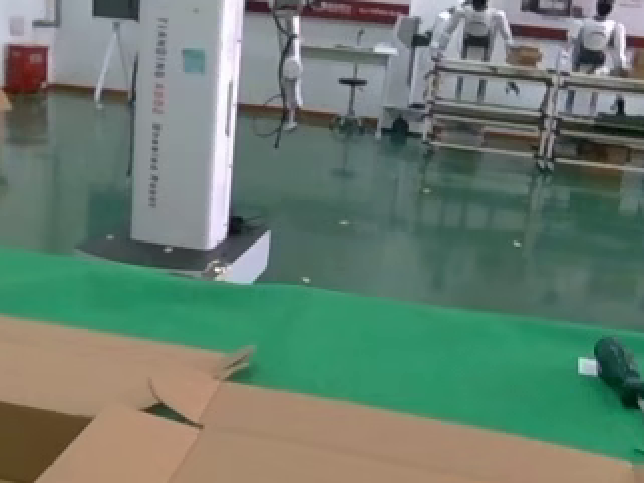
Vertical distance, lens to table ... 26.4 cm.
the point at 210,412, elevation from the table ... 5.3 cm.
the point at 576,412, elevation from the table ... 0.0 cm.
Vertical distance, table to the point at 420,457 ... 5.5 cm.
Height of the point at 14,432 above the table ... 2.6 cm.
